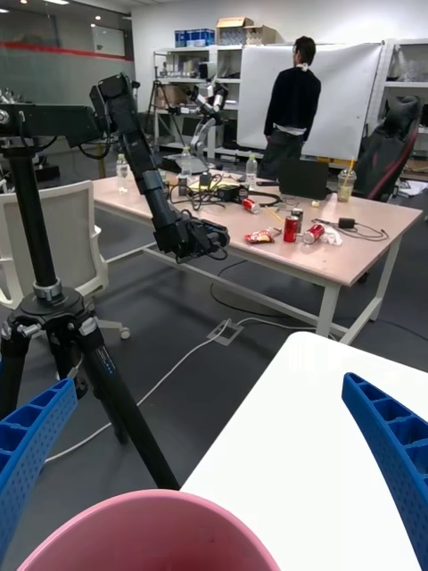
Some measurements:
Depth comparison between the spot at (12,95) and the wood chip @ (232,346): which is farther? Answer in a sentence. I can't tell, because I don't see any wood chip.
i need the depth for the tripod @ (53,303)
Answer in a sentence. It's roughly 0.60 metres from the lens.
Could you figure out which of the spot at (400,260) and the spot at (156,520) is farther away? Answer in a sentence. The spot at (400,260) sits farther back.
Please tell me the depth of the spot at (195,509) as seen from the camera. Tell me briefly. Close to 0.23 metres.
